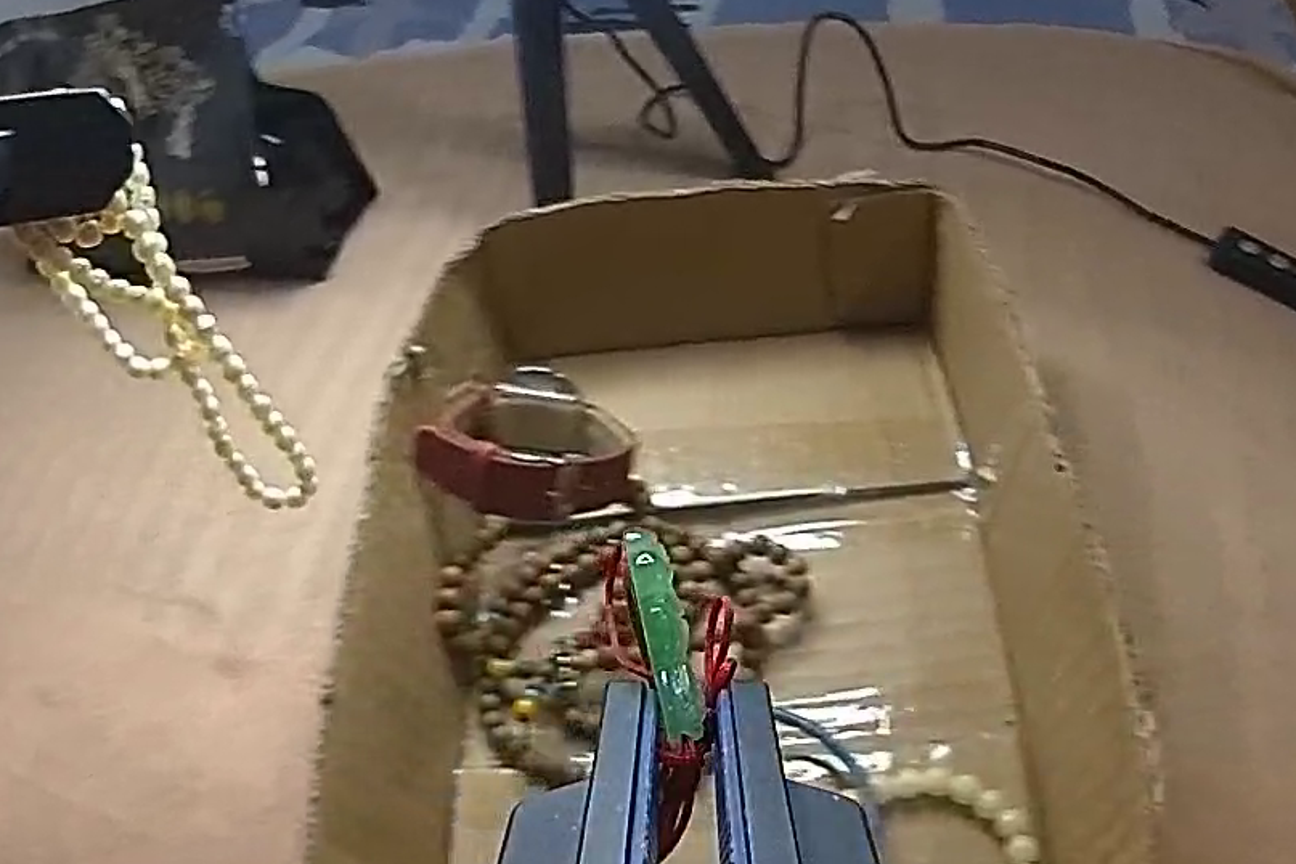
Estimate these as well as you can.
<question>For this image, determine the depth of the cardboard box near column 771, row 334. Round it.</question>
<answer>Approximately 14 inches.</answer>
<question>What distance is the red-strapped watch from the camera at? Round it.</question>
<answer>Approximately 11 inches.</answer>
<question>Does the red-strapped watch measure less than 1.6 inches from side to side?</question>
<answer>No.</answer>
